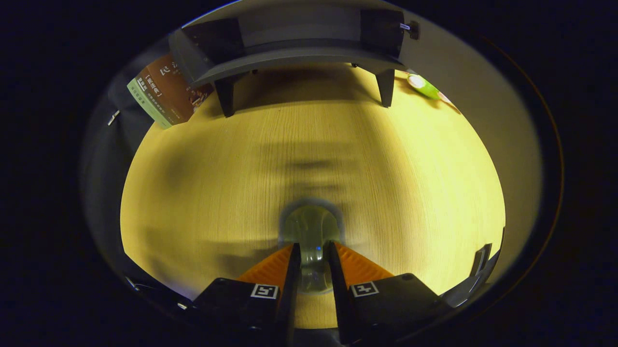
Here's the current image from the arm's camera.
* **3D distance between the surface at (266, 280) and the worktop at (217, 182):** 6.5 inches
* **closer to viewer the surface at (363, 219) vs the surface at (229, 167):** the surface at (363, 219)
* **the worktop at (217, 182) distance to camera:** 7.6 inches
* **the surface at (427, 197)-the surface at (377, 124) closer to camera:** the surface at (427, 197)
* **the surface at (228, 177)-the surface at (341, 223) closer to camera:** the surface at (341, 223)
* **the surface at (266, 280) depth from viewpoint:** 3.3 inches
